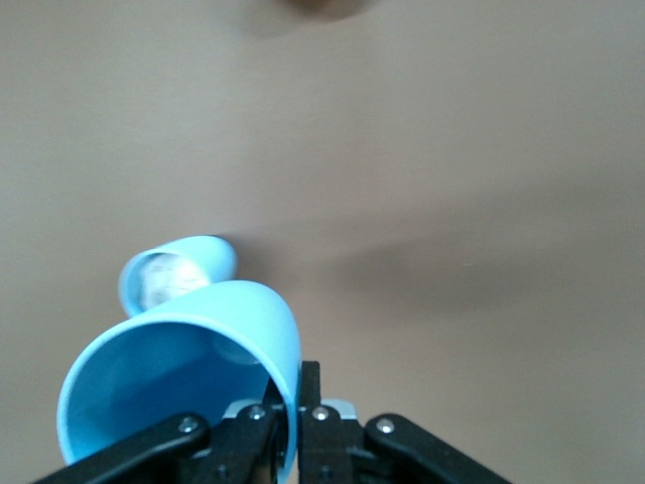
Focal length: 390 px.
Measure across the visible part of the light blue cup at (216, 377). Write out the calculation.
Actual size ~ 7.7 cm
Edges: (72, 365), (297, 384)
Size in the image = sqrt((297 - 72)**2 + (384 - 365)**2) = 226 px
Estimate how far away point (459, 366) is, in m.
0.431
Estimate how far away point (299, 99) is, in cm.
37.4
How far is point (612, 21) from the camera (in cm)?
34.2
